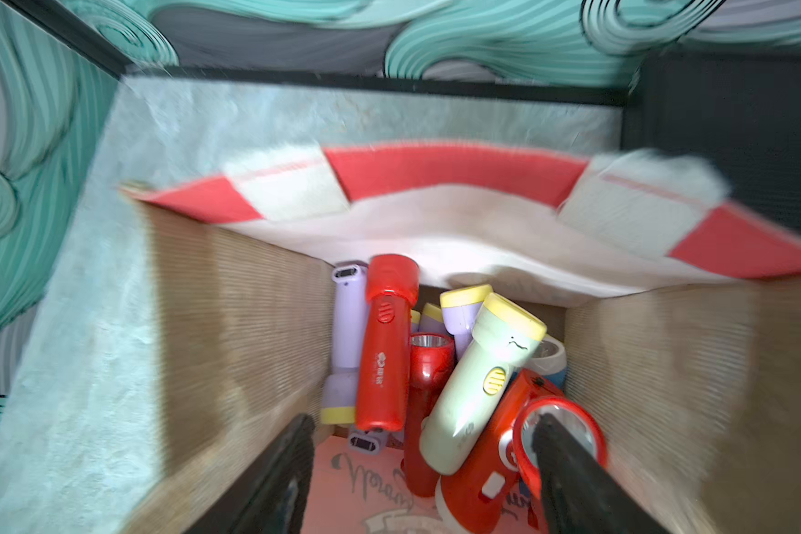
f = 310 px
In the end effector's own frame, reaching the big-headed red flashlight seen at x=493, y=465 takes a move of 5.1 cm to the right, 12.3 cm down and 6.6 cm forward.
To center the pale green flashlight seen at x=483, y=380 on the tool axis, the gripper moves 4.5 cm to the right and 7.8 cm down.
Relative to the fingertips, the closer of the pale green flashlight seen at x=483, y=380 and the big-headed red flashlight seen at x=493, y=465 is the pale green flashlight.
